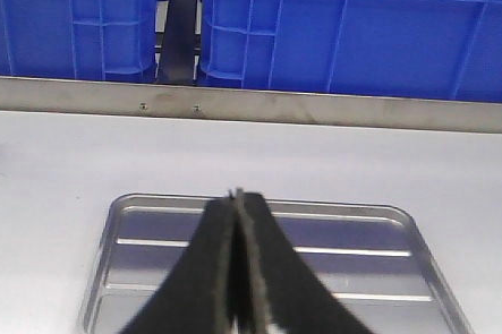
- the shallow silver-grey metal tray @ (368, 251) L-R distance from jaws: 0.102 m right.
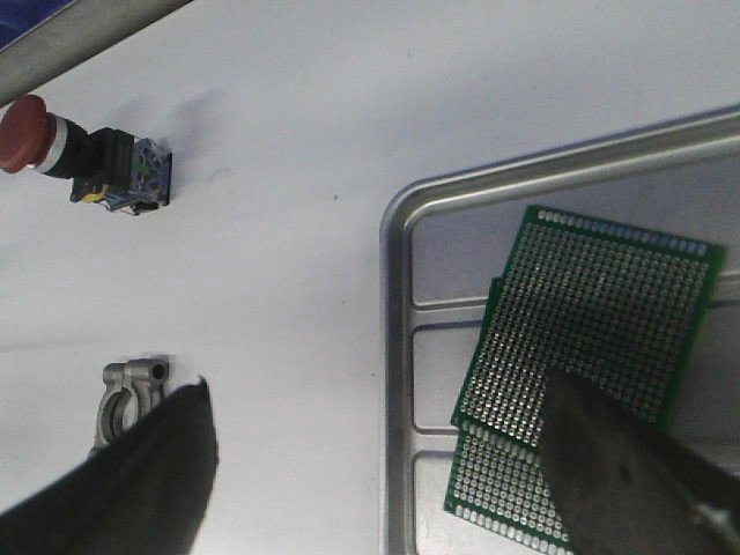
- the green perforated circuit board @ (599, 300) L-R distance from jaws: 0.071 m right.
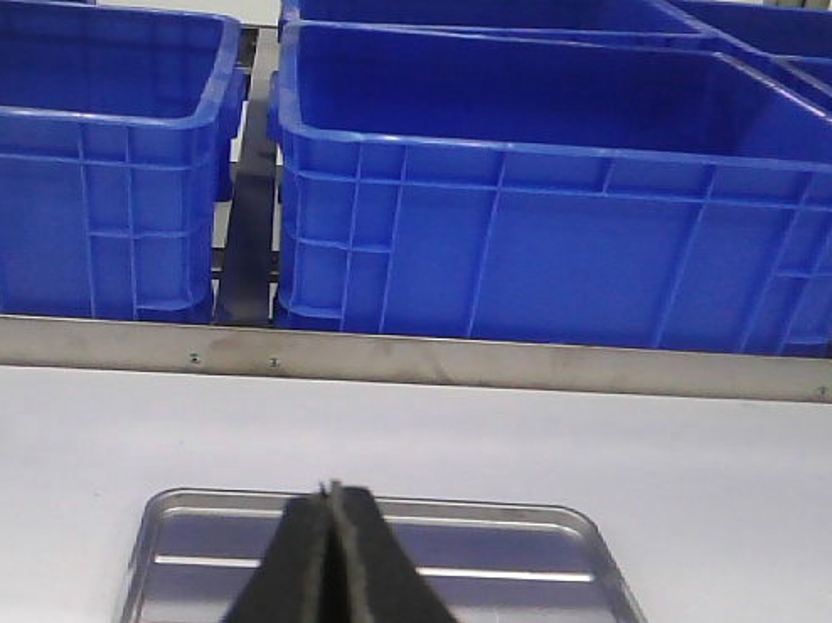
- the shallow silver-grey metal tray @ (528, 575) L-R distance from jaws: 0.102 m right.
